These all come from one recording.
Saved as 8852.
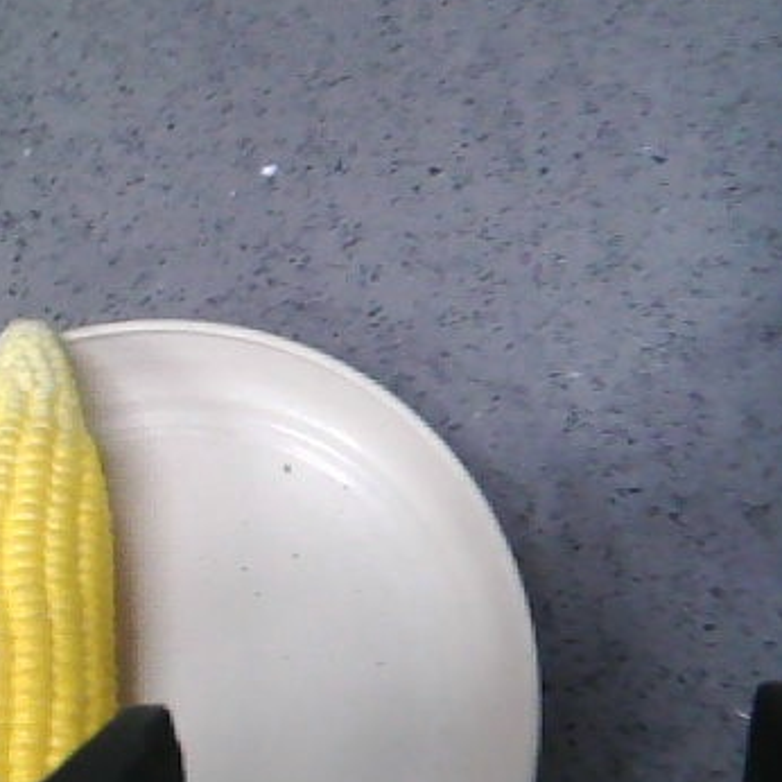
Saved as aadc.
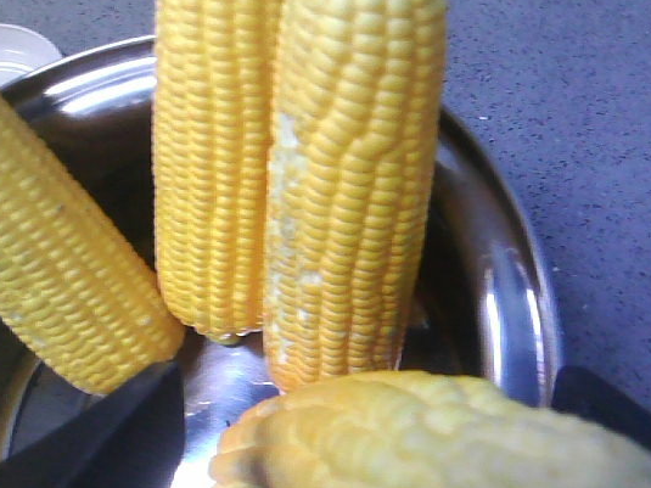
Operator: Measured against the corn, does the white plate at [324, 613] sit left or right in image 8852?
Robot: right
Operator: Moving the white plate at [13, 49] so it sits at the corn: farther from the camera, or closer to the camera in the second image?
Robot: closer
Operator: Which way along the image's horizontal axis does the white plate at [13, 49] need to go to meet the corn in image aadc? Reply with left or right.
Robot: right
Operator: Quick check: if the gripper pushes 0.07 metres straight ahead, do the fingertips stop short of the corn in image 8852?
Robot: yes
